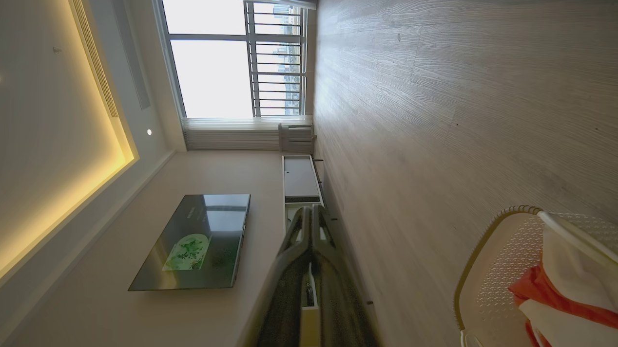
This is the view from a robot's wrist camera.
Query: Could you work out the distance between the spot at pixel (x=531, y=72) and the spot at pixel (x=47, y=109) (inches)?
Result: 135.8 in
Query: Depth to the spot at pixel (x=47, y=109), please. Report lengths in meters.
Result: 2.191 m
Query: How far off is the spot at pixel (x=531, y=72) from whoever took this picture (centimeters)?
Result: 45.1 cm
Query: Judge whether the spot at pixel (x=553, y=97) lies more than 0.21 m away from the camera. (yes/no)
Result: yes
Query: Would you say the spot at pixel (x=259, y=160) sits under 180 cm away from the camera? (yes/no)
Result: no
